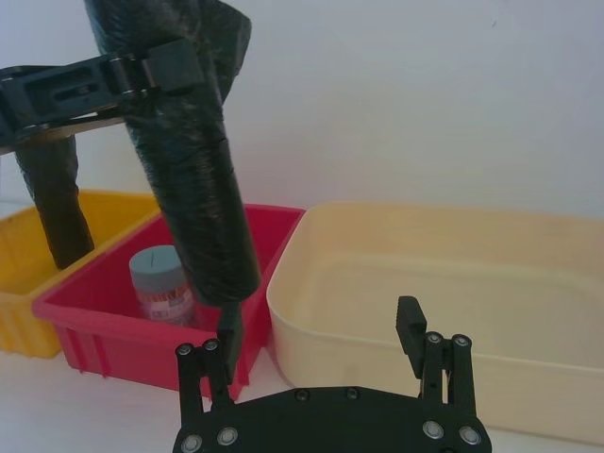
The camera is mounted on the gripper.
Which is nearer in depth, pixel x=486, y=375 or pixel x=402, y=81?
Of the two, pixel x=486, y=375 and pixel x=402, y=81, the one nearest the camera is pixel x=486, y=375.
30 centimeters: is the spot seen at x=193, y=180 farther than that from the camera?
nope
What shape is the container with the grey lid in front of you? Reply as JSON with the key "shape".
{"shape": "cylindrical"}
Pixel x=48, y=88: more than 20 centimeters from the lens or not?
nope
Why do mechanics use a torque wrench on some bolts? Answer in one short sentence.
It lets them tighten bolts to a specified torque.
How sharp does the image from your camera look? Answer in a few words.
Slightly soft and hazy
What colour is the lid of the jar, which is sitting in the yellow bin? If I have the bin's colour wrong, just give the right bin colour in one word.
Red
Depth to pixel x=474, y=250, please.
The estimated depth of pixel x=474, y=250 from the camera is 43.3 centimeters.
